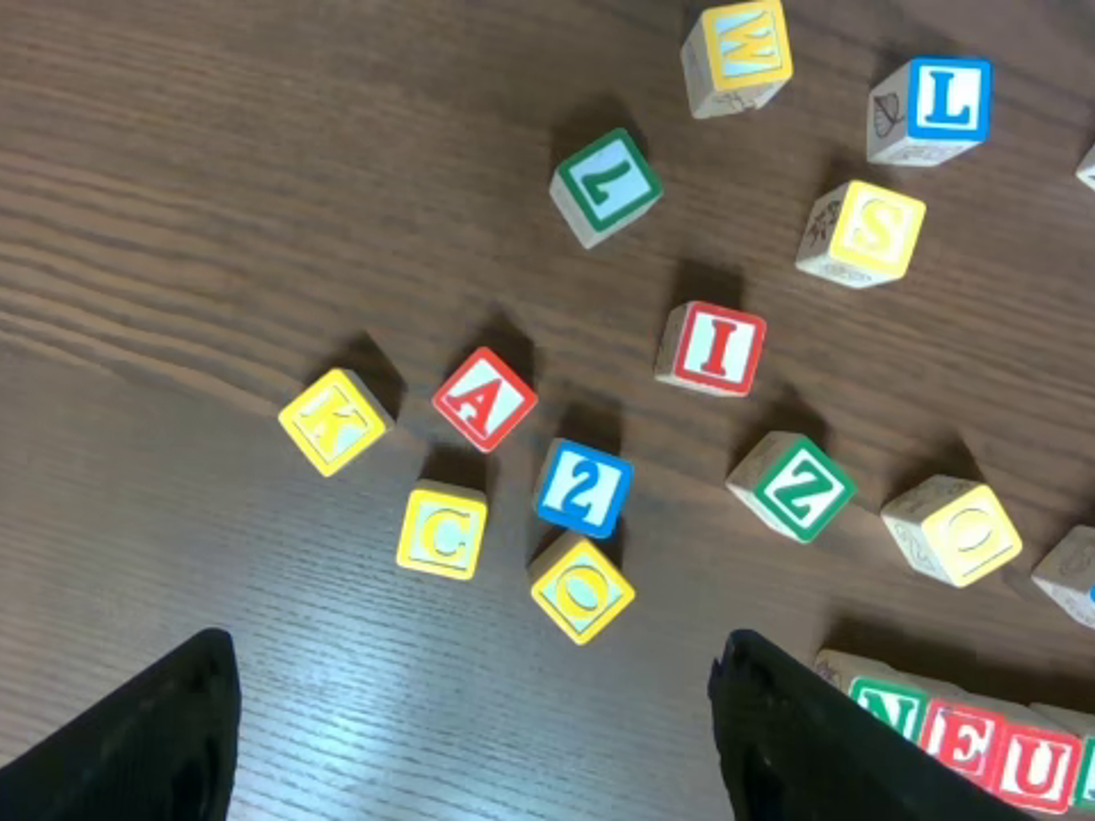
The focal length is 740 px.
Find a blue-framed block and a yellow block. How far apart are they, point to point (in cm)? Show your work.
Blue-framed block: pixel (573, 516), depth: about 27.6 cm
Yellow block: pixel (336, 420), depth: about 27.6 cm
Offset in the image plane: about 9.5 cm
Depth offset = 27.6 - 27.6 = 0.0 cm
Total distance = sqrt(offset in the image plane^2 + depth offset^2) = sqrt(9.5^2 + 0.0^2) = 9.5 cm
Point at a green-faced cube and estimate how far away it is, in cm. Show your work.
Position in the image: (605, 181)
Edge pixels: (581, 150), (627, 223)
Size in pixels = sqrt((627 - 581)^2 + (223 - 150)^2) = 86 px
Physical size: about 3.2 cm
Distance = focal length * physical size / size in pixels = 740 * 3.2 / 86 = 27.5 cm
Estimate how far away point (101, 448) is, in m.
0.308
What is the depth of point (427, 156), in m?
0.304
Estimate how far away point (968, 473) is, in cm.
30.5
